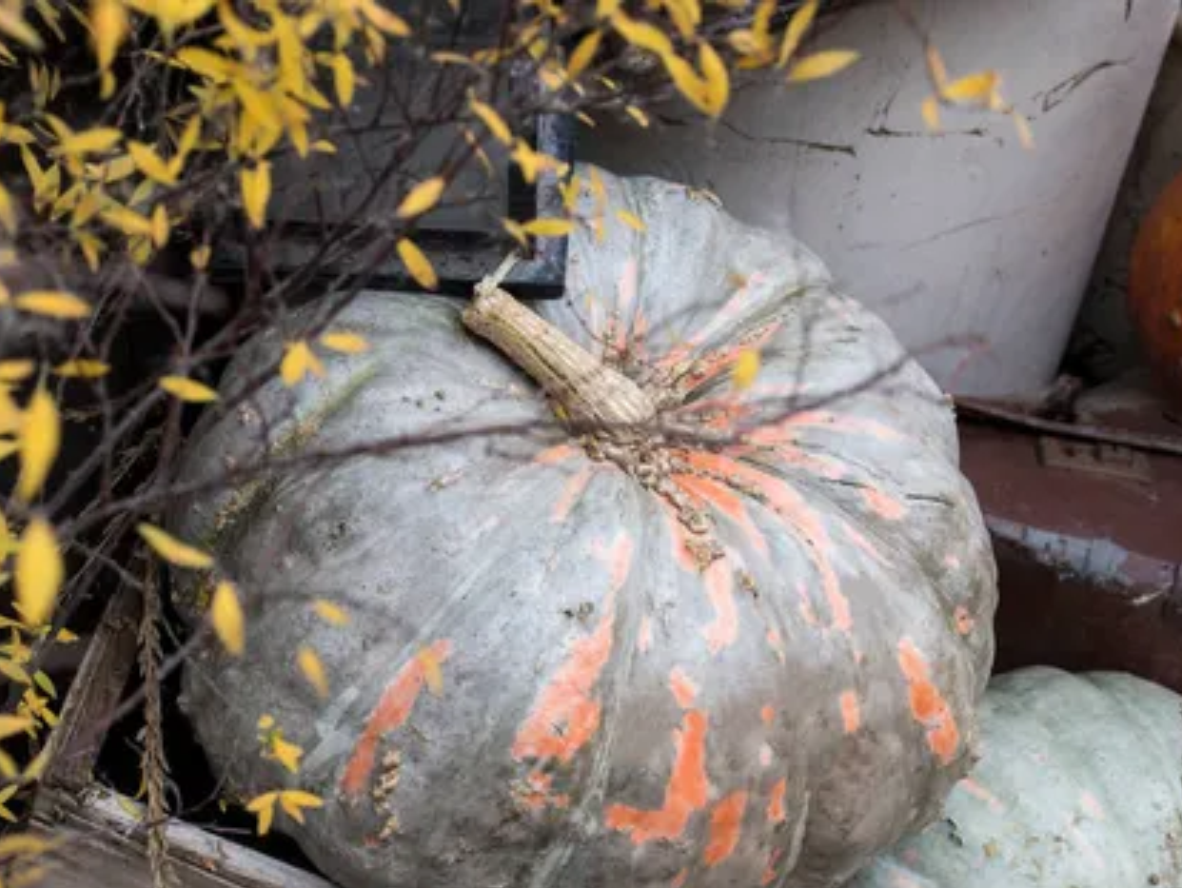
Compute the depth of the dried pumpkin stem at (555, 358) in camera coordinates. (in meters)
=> 1.056 meters
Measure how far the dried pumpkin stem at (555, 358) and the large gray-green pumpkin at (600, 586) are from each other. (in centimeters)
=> 11.1 centimeters
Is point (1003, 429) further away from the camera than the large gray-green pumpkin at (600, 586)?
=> yes
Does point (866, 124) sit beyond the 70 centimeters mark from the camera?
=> yes
